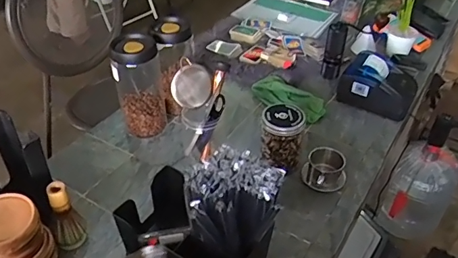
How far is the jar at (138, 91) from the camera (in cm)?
99.0
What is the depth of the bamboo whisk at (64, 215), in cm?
75.3
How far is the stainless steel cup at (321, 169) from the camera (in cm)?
90.9
